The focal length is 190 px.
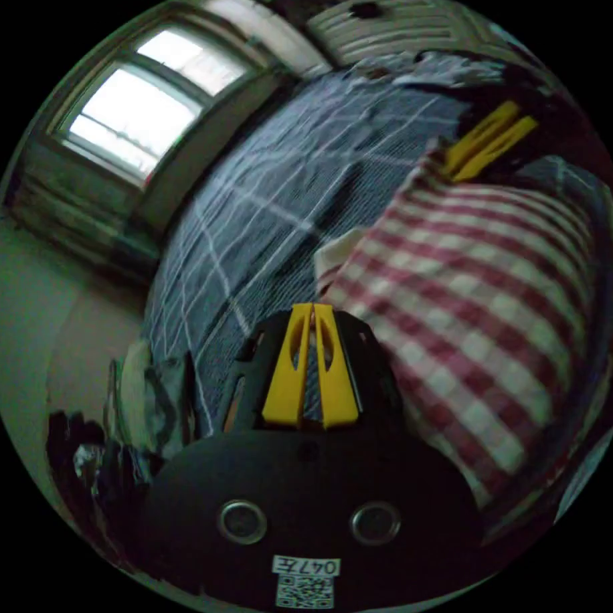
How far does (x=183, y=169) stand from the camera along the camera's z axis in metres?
1.076

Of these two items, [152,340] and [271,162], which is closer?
[271,162]

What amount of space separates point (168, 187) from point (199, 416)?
5.567 feet

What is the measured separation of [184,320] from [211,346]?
0.195 meters

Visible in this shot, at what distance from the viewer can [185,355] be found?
34.2 centimetres

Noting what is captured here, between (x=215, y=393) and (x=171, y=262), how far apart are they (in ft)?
2.741

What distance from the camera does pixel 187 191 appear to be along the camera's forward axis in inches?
47.97

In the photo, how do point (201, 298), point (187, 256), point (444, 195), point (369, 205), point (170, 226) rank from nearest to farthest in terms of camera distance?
point (444, 195) → point (369, 205) → point (201, 298) → point (187, 256) → point (170, 226)

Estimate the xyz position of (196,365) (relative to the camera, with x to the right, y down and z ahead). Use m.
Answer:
(-0.224, 0.118, 0.335)

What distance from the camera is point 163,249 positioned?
1.154m

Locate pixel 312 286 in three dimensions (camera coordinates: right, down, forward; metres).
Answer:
(0.008, -0.025, 0.226)

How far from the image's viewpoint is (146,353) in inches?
22.87

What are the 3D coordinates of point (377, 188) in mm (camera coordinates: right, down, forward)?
(97, -165, 222)

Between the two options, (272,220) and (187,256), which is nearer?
(272,220)

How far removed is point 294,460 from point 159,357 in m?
0.704

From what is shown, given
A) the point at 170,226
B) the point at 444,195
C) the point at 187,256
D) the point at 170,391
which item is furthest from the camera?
the point at 170,226

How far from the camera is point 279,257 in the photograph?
281 mm

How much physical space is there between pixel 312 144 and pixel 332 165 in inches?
7.20

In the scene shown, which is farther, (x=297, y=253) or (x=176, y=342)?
(x=176, y=342)

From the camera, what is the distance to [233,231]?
1.361 feet

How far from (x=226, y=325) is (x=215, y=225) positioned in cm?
39.3

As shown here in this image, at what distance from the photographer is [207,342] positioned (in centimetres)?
32.5

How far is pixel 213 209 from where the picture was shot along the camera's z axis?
614 millimetres
